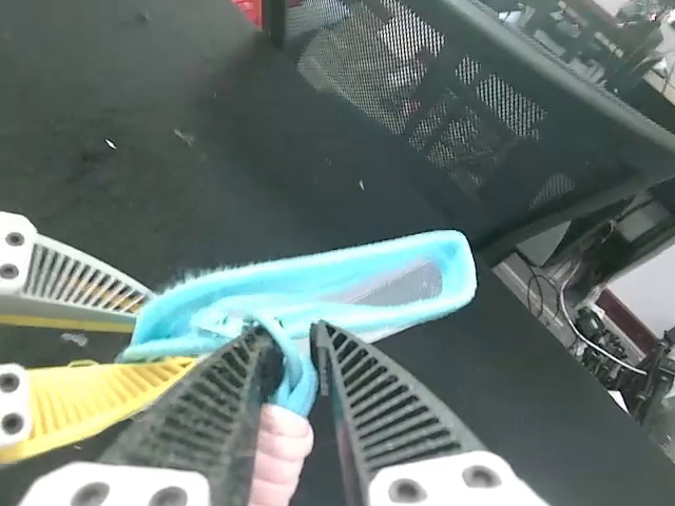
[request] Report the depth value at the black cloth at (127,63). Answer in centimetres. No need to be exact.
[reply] About 48 centimetres
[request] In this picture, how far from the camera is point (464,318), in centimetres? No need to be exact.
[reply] About 45 centimetres
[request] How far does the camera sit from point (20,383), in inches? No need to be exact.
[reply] About 6 inches
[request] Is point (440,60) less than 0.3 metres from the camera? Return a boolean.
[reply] False
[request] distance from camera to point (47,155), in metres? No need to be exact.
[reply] About 0.39 metres
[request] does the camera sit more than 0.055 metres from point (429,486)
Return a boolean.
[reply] True
